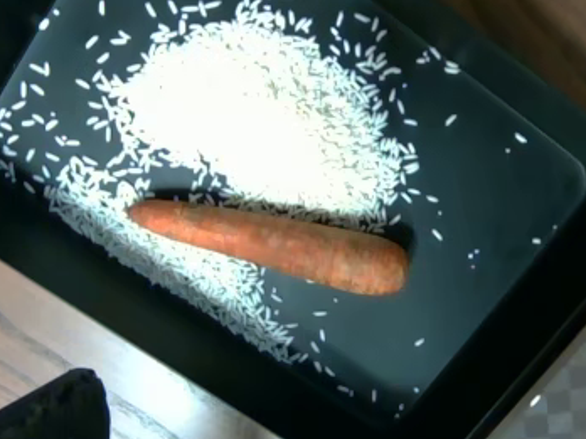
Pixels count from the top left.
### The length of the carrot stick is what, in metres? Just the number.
0.126

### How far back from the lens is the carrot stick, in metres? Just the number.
0.241

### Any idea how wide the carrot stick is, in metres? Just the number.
0.021

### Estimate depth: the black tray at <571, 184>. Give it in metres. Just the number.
0.258

